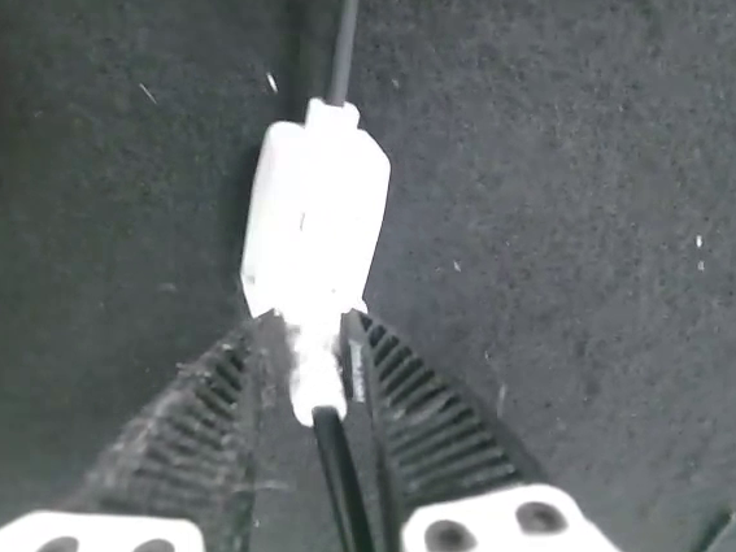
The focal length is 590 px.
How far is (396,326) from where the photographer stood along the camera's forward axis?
0.160 meters

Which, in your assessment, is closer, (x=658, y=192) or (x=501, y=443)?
(x=501, y=443)

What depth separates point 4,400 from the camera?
153mm

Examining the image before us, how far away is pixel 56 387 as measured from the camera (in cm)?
15.4

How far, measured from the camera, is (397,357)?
111 millimetres

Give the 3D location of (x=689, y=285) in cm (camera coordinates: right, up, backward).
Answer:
(8.9, -0.2, -16.6)

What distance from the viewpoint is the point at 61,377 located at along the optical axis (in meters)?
0.153

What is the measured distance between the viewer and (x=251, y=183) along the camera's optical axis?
0.139 m

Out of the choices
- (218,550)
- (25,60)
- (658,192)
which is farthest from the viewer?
(658,192)

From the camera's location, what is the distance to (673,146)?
148 millimetres

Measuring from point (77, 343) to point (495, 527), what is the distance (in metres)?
0.117

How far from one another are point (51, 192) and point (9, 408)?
0.061 meters

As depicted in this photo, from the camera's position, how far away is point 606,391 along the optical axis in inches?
6.96

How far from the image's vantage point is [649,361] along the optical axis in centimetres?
17.4

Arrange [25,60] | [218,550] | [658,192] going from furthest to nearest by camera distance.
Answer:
[658,192]
[25,60]
[218,550]

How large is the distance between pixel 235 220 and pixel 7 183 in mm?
51

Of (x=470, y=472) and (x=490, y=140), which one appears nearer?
(x=470, y=472)

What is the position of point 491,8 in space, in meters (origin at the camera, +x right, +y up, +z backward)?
(0.027, 0.059, -0.130)

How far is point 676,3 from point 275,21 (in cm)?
9.1

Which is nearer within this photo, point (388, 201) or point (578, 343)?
point (388, 201)

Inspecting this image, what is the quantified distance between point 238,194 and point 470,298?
0.219ft

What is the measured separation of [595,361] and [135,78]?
14.1cm

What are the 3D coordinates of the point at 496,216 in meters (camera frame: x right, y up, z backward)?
(0.033, 0.015, -0.150)
